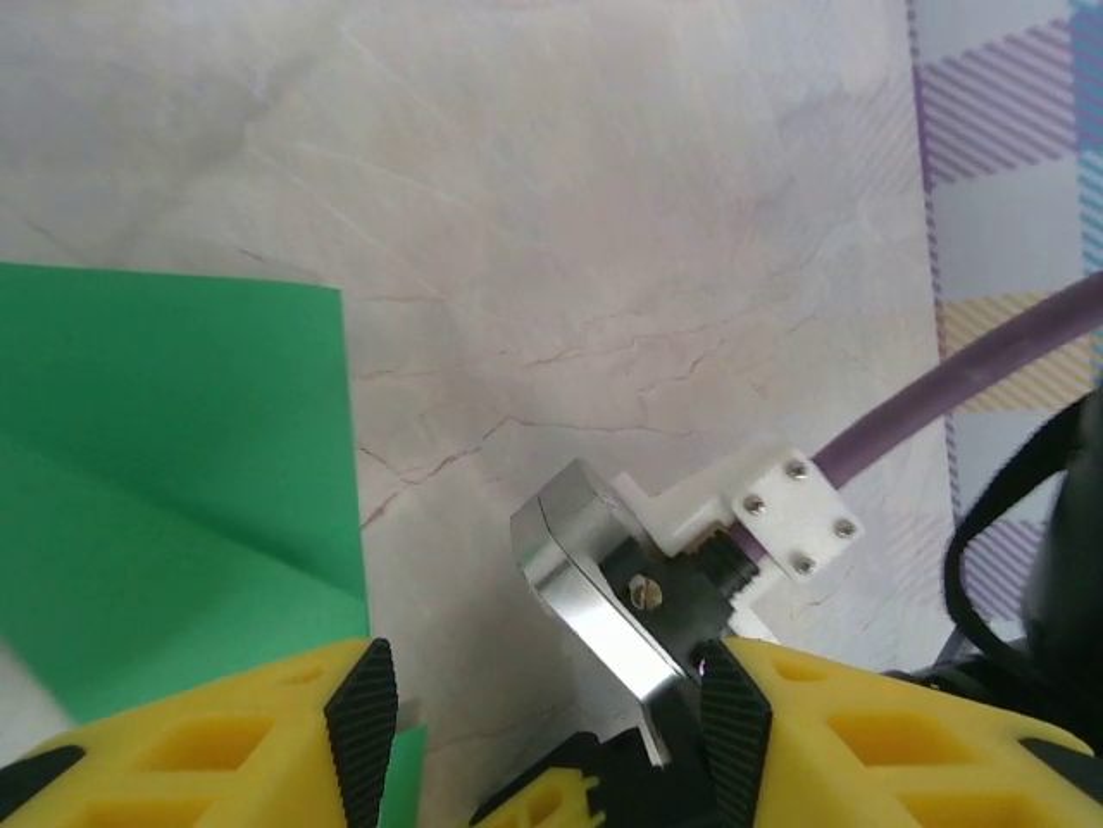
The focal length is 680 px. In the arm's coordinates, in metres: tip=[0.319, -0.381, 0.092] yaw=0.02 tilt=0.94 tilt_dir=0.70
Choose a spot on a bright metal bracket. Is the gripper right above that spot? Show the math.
Bright metal bracket: pixel (595, 594)
Going straight down, the gripper lands at: (300, 604)
Offset right in the picture ≈ 0.029 m
Offset up in the picture ≈ 0.005 m
Picture right, in the arm's axes = (cos(yaw), sin(yaw)) = (cos(0.02), sin(0.02)) = (1.000, 0.020)
Picture up, in the arm's axes = (-sin(yaw), cos(yaw)) = (-0.020, 1.000)
Move = offset right * picture right + offset up * picture up = 0.029 * (1.000, 0.020) + 0.005 * (-0.020, 1.000) = (0.029, 0.006) m
Target = tip + move = (0.319, -0.381) + (0.029, 0.006) = (0.348, -0.375) m
Distance to move = sqrt(0.029^2 + 0.006^2) = 0.030 m
Lined up (within 0.02 m)? 0.030 >= 0.02, so no
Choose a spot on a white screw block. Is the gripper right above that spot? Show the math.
White screw block: pixel (797, 516)
Going straight down, the gripper lands at: (300, 604)
Offset right in the picture ≈ 0.042 m
Offset up in the picture ≈ 0.020 m
Picture right, in the arm's axes = (cos(yaw), sin(yaw)) = (cos(0.02), sin(0.02)) = (1.000, 0.020)
Picture up, in the arm's axes = (-sin(yaw), cos(yaw)) = (-0.020, 1.000)
Move = offset right * picture right + offset up * picture up = 0.042 * (1.000, 0.020) + 0.020 * (-0.020, 1.000) = (0.042, 0.021) m
Target = tip + move = (0.319, -0.381) + (0.042, 0.021) = (0.361, -0.360) m
Distance to move = sqrt(0.042^2 + 0.021^2) = 0.047 m
Lined up (within 0.02 m)? 0.047 >= 0.02, so no
